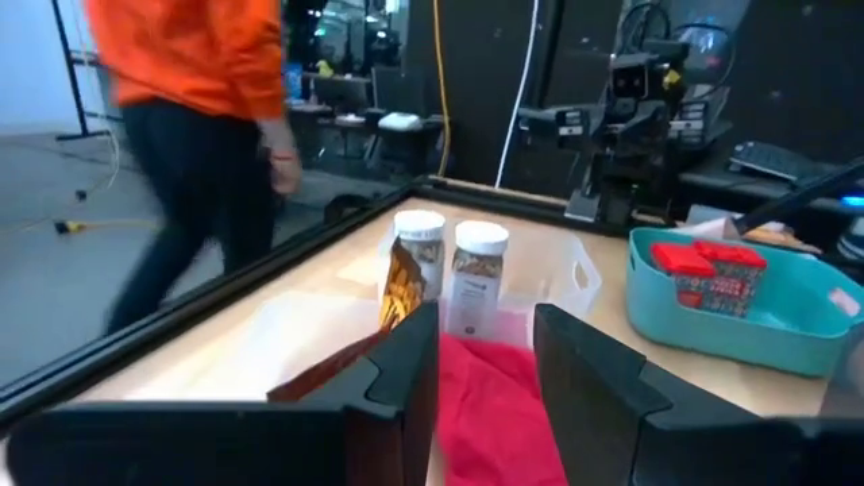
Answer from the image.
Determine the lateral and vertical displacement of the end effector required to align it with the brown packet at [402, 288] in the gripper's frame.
3.2 centimetres to the left, then 6.6 centimetres down
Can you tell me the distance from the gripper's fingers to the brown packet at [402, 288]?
17.7 centimetres
